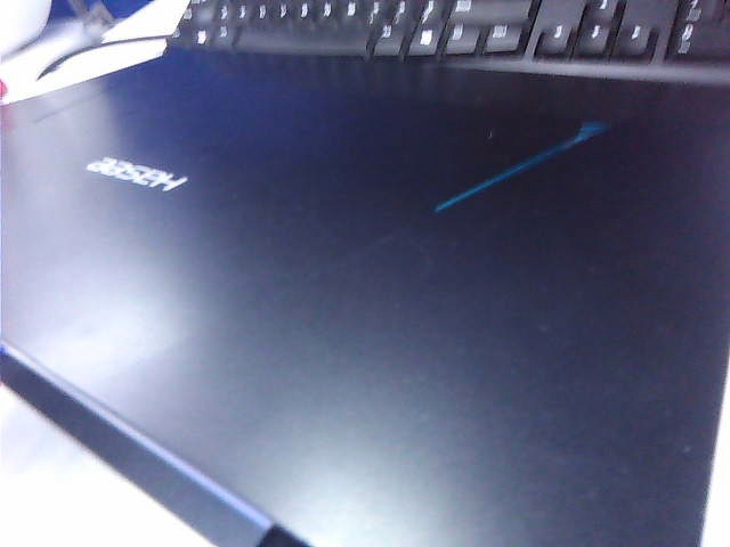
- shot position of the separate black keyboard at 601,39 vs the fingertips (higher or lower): higher
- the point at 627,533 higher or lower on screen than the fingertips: lower
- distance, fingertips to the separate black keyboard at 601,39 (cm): 26
